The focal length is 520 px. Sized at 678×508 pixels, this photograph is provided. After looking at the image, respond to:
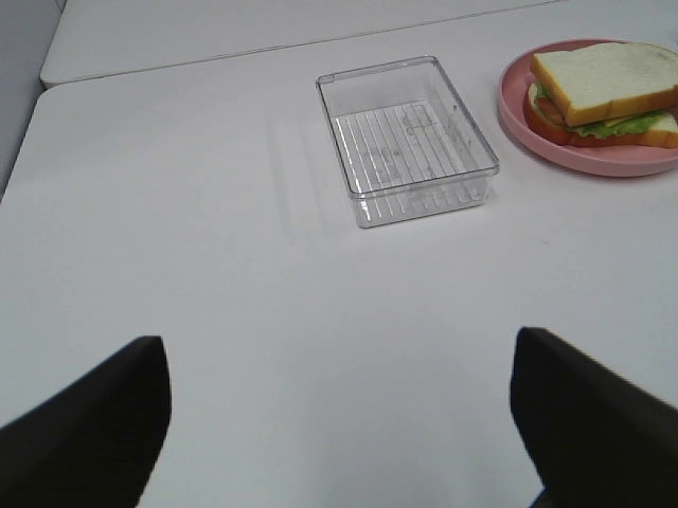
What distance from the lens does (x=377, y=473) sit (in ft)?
1.106

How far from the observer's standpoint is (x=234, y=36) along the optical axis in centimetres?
72.9

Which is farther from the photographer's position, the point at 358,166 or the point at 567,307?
the point at 358,166

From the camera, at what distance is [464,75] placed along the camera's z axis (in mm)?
627

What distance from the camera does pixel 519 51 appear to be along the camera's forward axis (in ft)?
2.142

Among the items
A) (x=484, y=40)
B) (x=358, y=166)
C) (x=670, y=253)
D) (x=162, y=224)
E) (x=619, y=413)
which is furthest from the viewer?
(x=484, y=40)

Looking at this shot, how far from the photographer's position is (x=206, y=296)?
17.32 inches

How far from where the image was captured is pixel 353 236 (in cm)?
47.3

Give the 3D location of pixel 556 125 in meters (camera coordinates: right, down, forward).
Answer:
(0.212, -0.102, 0.510)

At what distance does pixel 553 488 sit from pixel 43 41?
0.835m

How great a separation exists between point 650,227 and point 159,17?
0.702m

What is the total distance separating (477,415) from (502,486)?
0.149ft

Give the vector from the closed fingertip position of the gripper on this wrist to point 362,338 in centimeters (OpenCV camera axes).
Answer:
(2.0, 5.1, 28.2)

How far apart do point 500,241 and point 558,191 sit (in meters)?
0.088

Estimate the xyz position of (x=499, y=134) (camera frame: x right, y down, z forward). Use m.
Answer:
(0.170, -0.101, 0.551)

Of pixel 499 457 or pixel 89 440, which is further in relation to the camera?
pixel 499 457

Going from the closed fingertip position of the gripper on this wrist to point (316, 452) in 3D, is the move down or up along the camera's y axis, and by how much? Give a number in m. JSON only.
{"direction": "down", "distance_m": 0.115}

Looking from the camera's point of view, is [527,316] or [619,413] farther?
[527,316]

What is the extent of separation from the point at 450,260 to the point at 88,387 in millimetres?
382

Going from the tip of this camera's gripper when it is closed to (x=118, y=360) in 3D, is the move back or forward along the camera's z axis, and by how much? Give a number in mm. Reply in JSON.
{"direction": "back", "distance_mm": 18}

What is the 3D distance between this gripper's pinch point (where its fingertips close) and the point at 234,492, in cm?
26.3

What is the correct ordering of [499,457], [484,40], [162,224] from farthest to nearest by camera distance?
[484,40], [162,224], [499,457]

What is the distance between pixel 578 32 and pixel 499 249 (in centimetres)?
38.5

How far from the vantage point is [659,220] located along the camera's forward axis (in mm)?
459

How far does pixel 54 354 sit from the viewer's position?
414 millimetres

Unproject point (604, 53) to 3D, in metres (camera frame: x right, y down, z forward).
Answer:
(0.268, -0.179, 0.530)

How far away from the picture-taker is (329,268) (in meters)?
0.450
